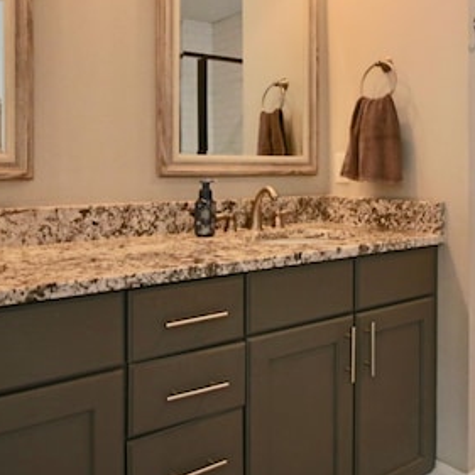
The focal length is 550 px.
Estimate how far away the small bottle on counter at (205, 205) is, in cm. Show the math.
Opposite edges: (204, 180), (204, 237)
Physical size ≈ 19.1 cm
Size in the image = 237 - 180 = 57 px
Depth = focal length × physical size / size in the image = 550 × 19.1 / 57 = 184.3 cm
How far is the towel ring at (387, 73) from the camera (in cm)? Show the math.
Opposite edges: (387, 57), (387, 94)
Physical size ≈ 13.7 cm
Size in the image = 94 - 57 = 37 px
Depth = focal length × physical size / size in the image = 550 × 13.7 / 37 = 203.6 cm
